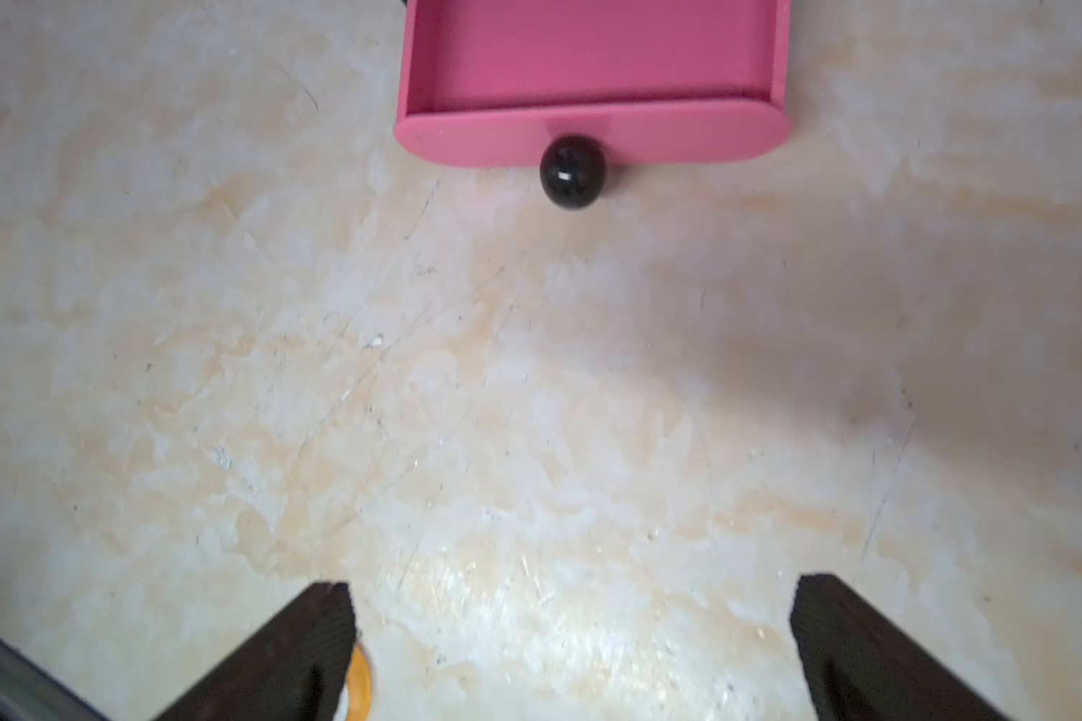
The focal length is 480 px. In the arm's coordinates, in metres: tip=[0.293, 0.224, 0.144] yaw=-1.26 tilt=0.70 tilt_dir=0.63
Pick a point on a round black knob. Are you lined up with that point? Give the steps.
Round black knob: pixel (574, 160)
Spot straight below the gripper: (641, 520)
Error right in the image ≈ -0.023 m
Error up in the image ≈ 0.149 m
Image right, in the arm's axes = (cos(yaw), sin(yaw)) = (cos(-1.26), sin(-1.26)) = (0.306, -0.952)
Image up, in the arm's axes = (-sin(yaw), cos(yaw)) = (0.952, 0.306)
Move = error right × image right + error up × image up = -0.023 × (0.306, -0.952) + 0.149 × (0.952, 0.306) = (0.135, 0.067) m
Goal = tip + move = (0.293, 0.224) + (0.135, 0.067) = (0.428, 0.291) m
Length of the move = √(0.135² + 0.067²) = 0.151 m
Lined up (within 0.02 m)? 0.151 ≥ 0.02, so no
